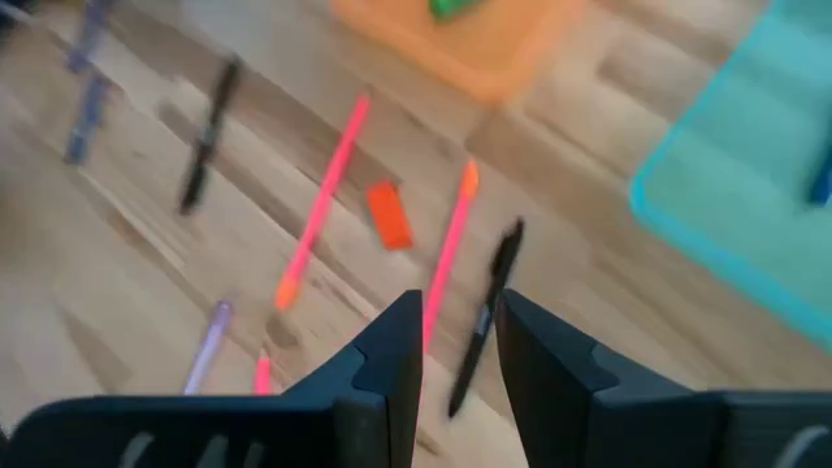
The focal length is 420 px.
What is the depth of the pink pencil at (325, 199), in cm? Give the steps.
Physical size: about 17.9 cm
Edge pixels: (279, 309), (368, 97)
Apparent size = sqrt((368 - 279)^2 + (309 - 97)^2) = 230 px
Depth = focal length * physical size / apparent size = 420 * 17.9 / 230 = 32.7 cm
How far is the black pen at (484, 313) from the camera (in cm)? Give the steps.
Physical size: about 14.1 cm
Edge pixels: (448, 412), (518, 220)
Apparent size = sqrt((518 - 448)^2 + (412 - 220)^2) = 204 px
Depth = focal length * physical size / apparent size = 420 * 14.1 / 204 = 29.0 cm
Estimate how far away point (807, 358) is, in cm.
24.7
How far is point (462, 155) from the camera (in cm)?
30.7
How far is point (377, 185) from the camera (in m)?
0.320
